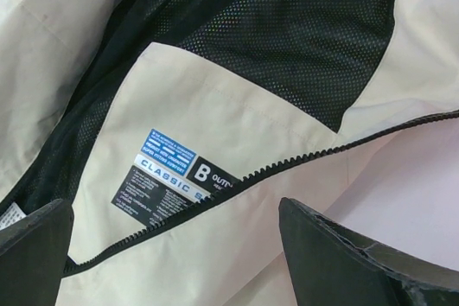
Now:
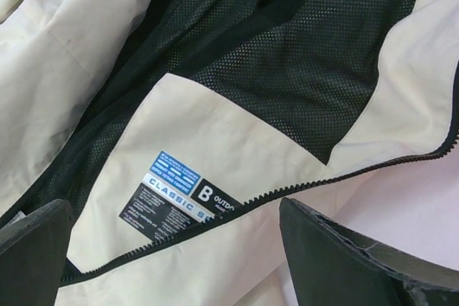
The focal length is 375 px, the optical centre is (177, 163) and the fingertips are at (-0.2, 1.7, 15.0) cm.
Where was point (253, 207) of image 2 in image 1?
[249, 185]
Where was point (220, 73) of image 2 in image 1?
[210, 37]
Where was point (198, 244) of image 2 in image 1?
[190, 229]
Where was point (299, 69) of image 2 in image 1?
[301, 25]
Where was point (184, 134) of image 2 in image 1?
[175, 108]
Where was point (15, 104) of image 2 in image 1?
out of view
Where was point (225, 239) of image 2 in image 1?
[219, 222]
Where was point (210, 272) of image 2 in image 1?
[205, 259]
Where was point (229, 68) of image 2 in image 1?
[220, 31]
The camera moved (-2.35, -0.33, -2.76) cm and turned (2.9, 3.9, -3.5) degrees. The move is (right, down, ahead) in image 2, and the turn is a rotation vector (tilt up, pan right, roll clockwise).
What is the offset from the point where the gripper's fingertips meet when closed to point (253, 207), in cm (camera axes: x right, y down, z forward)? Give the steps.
Same point in image 1: (249, 185)
Lens distortion: small
Corrected for the turn = (249, 185) rotated by (-2.9, -3.9, 3.5) degrees = (221, 207)
Disparity in x = 221 - 253 = -32 px
Pixels from centre = 221 - 177 = 44 px
Depth = (focal length * move right - pixels from centre * move ahead) / disparity = (375 * (-2.35) - 44 * (-2.76)) / (-32) = (-881.25 - (-121.44)) / (-32) = -759.81 / (-32) = 23.7 cm
Right of the camera = (x - centre x) * depth / focal length = (253 - 177) * 23.7 / 375 = 4.8 cm
Down from the camera = (y - centre y) * depth / focal length = (207 - 163) * 23.7 / 375 = 2.8 cm
From the fingertips = (right, down, depth) - fingertips = (4.8, 2.8, 23.7) - (-0.2, 1.7, 15.0) = (5.0, 1.1, 8.7) cm
Between the fingers? no
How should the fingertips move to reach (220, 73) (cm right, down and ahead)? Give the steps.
Same point in image 1: (210, 37)
Lens distortion: small
Corrected for the turn = (210, 37) rotated by (-2.9, -3.9, 3.5) degrees = (191, 60)
Disparity in x = 191 - 220 = -29 px
Pixels from centre = 191 - 177 = 14 px
Depth = (focal length * move right - pixels from centre * move ahead) / disparity = (375 * (-2.35) - 14 * (-2.76)) / (-29) = (-881.25 - (-38.64)) / (-29) = -842.61 / (-29) = 29.1 cm
Right of the camera = (x - centre x) * depth / focal length = (220 - 177) * 29.1 / 375 = 3.3 cm
Down from the camera = (y - centre y) * depth / focal length = (73 - 163) * 29.1 / 375 = -7.0 cm
From the fingertips = (right, down, depth) - fingertips = (3.3, -7.0, 29.1) - (-0.2, 1.7, 15.0) = (3.5, -8.7, 14.1) cm
Between the fingers? no
